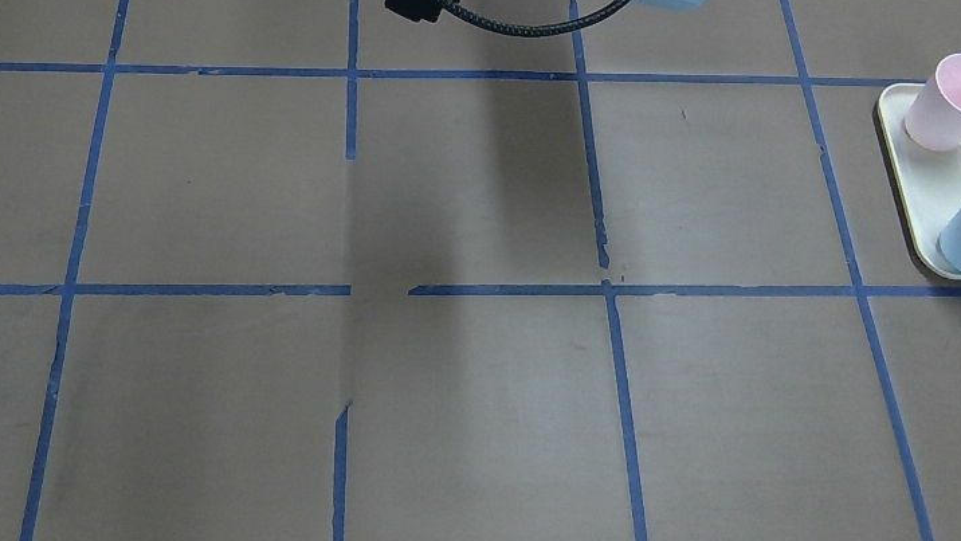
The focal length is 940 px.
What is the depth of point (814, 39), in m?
1.02
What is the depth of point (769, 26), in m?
1.03
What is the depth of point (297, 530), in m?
0.75
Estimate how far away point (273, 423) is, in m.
0.79
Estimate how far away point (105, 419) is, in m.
0.79
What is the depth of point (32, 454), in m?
0.77
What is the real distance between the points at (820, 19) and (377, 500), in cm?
69.6
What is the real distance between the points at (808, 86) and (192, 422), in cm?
69.9
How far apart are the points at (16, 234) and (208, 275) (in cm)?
18.4
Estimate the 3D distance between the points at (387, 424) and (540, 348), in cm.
15.1
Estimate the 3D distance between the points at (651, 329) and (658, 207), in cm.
12.6
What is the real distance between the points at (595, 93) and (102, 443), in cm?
57.4
